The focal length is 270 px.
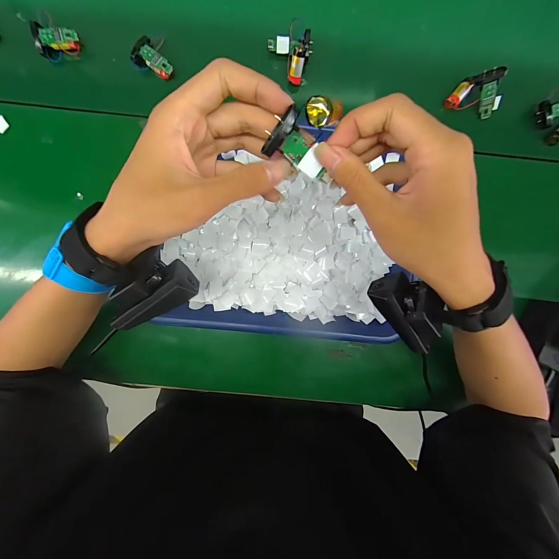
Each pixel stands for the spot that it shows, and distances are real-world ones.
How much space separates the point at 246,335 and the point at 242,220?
151 millimetres

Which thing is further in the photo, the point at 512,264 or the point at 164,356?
the point at 512,264

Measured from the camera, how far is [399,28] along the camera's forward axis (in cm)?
42.7

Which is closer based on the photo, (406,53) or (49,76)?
(49,76)

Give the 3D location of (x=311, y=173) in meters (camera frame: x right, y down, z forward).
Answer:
(0.022, -0.074, 0.187)

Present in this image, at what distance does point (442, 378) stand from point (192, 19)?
0.56 m

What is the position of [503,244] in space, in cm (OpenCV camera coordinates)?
(38.1, -6.0, 45.3)

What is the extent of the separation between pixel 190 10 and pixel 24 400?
48.3cm

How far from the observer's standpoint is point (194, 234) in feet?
1.10

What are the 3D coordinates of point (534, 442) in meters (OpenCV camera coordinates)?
(0.230, 0.148, 0.241)

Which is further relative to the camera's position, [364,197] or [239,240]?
[239,240]

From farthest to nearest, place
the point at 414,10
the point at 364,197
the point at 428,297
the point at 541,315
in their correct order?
1. the point at 414,10
2. the point at 541,315
3. the point at 428,297
4. the point at 364,197

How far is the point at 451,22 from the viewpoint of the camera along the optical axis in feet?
1.32

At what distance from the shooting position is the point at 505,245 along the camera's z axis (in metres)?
0.45

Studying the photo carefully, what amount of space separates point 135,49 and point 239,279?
0.996 ft

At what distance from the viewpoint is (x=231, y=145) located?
201mm

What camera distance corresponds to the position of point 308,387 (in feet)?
1.18

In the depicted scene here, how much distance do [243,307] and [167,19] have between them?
38.6 centimetres

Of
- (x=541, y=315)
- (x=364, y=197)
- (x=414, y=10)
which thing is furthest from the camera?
(x=414, y=10)

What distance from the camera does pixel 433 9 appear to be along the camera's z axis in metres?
0.40

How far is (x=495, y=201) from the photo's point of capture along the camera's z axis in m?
0.47

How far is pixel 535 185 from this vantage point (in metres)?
0.42

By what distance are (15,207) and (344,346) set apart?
0.47 m
